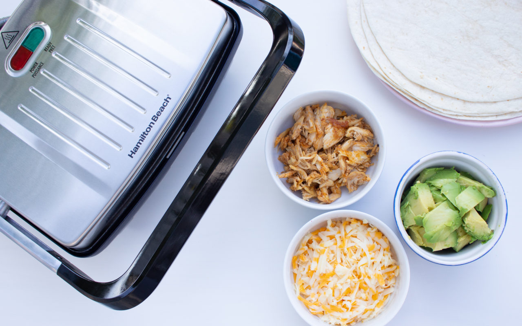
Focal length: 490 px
sensor-to-bowl of shredded cheese at 346,270 distance (metres): 0.46
the white ceramic bowl at 395,253 camera distance (metres): 0.47
the bowl of shredded chicken at 324,149 camera range (metres): 0.48
lens-to-surface at 118,60 distance (metres): 0.42
camera range to the surface at 337,59 (metres): 0.53
point-to-point distance the white ceramic bowl at 395,253–the bowl of shredded chicken at 324,149 (metres): 0.12
point-to-point distance the bowl of shredded cheese at 346,270–the surface at 434,12 (metres): 0.27
distance camera to the surface at 355,120 (metres): 0.48
